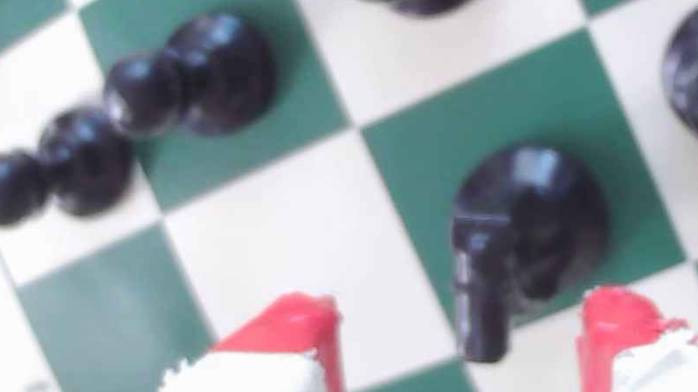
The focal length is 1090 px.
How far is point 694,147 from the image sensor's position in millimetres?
145

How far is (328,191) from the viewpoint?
16.3 centimetres

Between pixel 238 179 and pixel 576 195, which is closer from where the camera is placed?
pixel 576 195

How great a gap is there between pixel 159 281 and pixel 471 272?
0.073 m

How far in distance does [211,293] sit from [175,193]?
1.7 cm

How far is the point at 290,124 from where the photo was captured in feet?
0.536

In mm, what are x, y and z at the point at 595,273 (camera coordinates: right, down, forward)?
(35, 11, 153)

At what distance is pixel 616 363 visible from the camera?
103 millimetres

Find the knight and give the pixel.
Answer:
(528,232)

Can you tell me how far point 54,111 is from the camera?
6.95 inches

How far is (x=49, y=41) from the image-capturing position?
17.5 centimetres

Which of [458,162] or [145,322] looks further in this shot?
[145,322]

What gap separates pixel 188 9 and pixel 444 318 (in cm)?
6.2

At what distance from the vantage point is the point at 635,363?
3.98 inches

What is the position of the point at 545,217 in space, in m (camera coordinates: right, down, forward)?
(0.025, 0.003, 0.139)

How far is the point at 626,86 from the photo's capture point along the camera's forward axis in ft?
0.480

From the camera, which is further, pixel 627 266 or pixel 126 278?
pixel 126 278

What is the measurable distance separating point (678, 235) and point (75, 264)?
10.0cm
